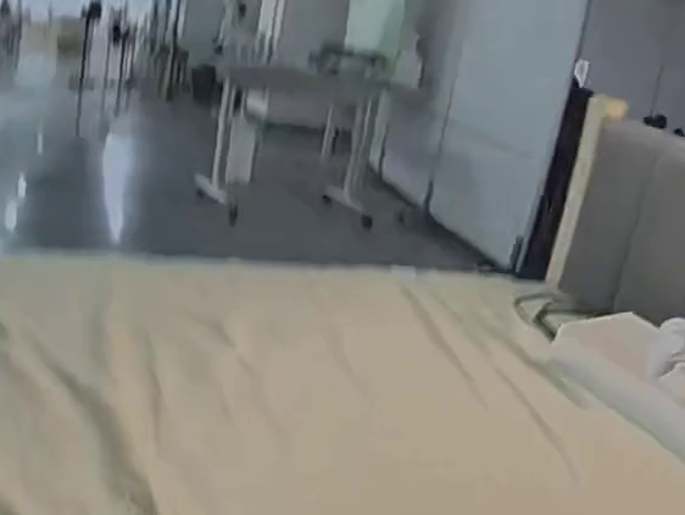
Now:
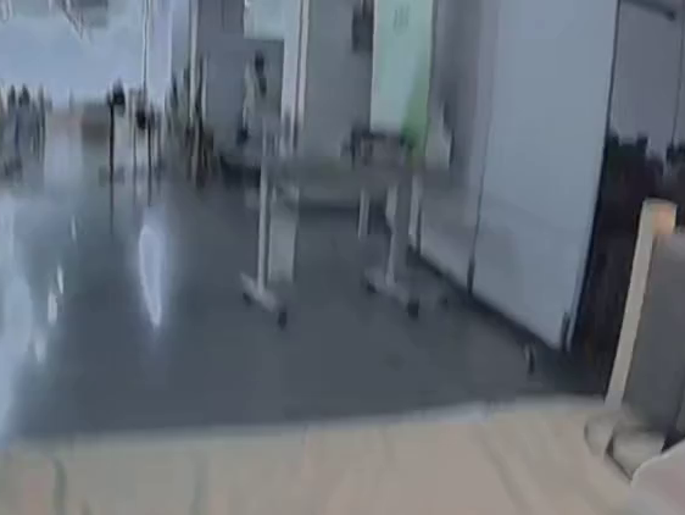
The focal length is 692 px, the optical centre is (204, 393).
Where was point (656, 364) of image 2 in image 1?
[594, 249]
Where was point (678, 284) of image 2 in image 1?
[620, 166]
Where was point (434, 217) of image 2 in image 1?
[398, 142]
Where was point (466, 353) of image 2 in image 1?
[414, 271]
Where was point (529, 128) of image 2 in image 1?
[500, 61]
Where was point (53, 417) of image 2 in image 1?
out of view
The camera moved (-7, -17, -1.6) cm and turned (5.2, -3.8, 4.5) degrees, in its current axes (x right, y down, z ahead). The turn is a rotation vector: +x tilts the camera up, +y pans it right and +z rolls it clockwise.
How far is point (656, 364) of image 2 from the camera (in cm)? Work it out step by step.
In image 1: (594, 249)
Lens distortion: too large to triangulate
Estimated depth ≈ 109.5 cm
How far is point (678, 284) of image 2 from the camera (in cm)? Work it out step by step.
In image 1: (620, 166)
Lens distortion: too large to triangulate
Estimated depth ≈ 102.0 cm
